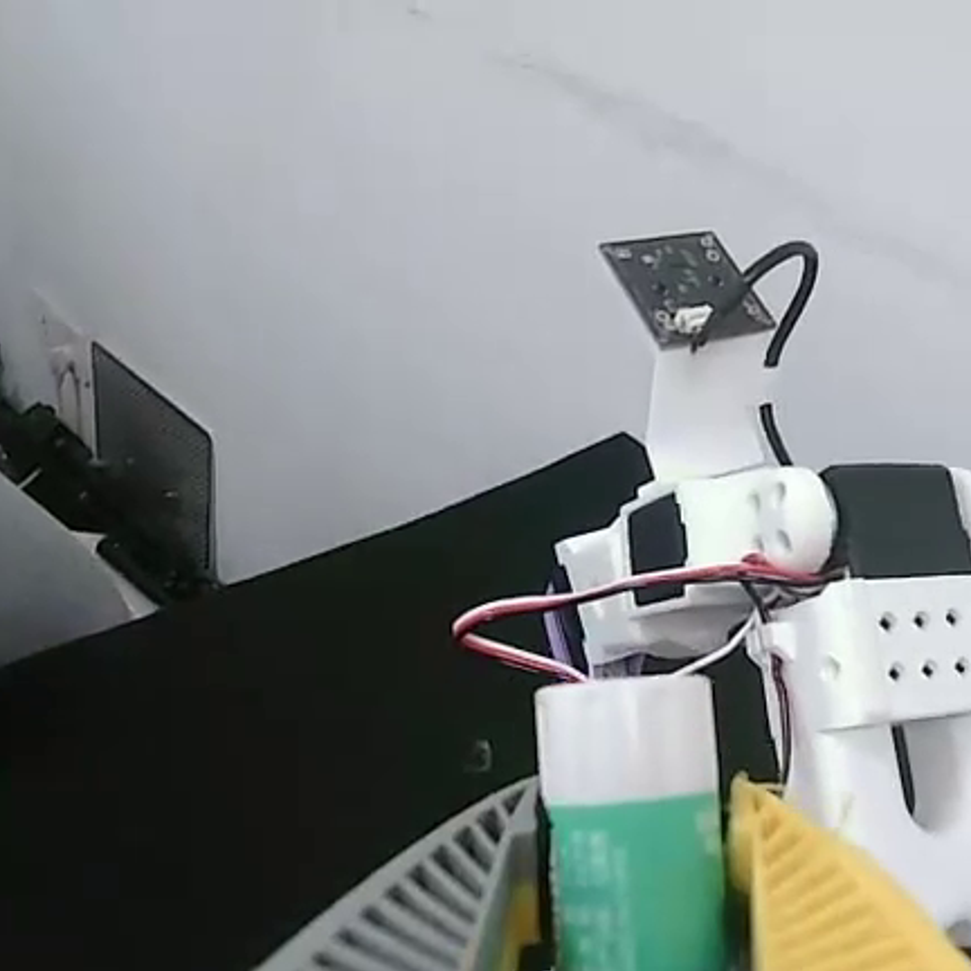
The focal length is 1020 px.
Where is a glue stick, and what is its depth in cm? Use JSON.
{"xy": [625, 742], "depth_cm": 11.6}
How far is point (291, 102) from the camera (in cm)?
84.0
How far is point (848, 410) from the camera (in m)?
0.62
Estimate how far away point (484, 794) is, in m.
0.48
